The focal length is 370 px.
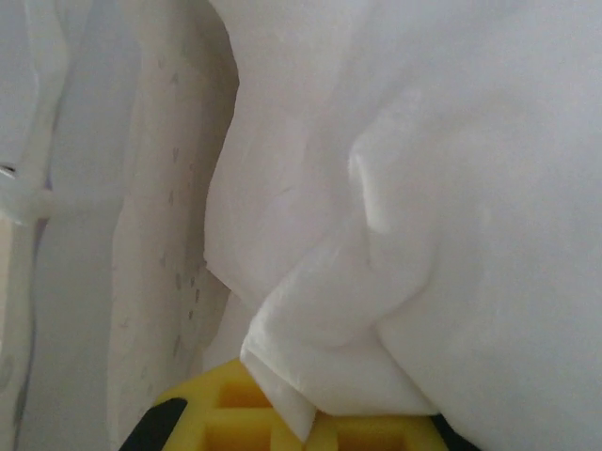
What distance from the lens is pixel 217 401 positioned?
0.210 ft

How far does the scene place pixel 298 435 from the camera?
0.054 m

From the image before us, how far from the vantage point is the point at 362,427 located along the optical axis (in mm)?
58

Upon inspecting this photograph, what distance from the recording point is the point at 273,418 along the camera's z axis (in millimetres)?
58

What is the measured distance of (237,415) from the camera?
0.059m

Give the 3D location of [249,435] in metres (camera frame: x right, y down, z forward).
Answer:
(-0.008, 0.034, 0.059)

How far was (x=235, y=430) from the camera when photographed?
0.059 m

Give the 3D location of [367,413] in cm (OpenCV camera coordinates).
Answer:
(1.1, 3.0, 5.8)

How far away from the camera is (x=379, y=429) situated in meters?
0.058

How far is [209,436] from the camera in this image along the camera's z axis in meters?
0.058

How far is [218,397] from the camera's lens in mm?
65
